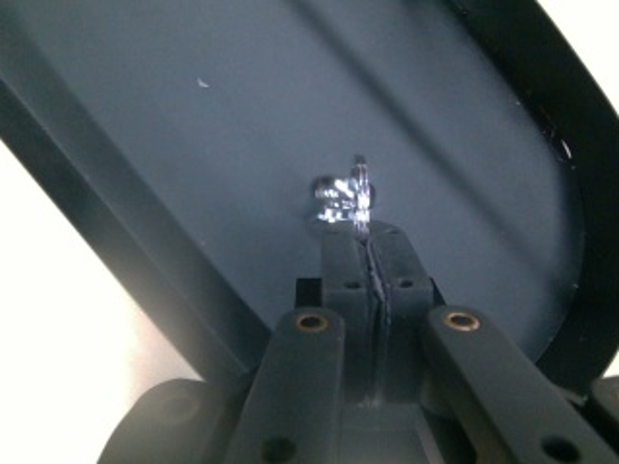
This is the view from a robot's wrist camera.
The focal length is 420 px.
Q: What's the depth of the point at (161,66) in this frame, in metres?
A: 0.159 m.
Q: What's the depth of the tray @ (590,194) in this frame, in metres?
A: 0.155 m.
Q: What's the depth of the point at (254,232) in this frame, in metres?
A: 0.160 m.
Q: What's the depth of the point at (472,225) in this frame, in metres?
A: 0.160 m.
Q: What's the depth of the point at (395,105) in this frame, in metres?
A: 0.159 m.
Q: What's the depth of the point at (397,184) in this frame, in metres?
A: 0.160 m.
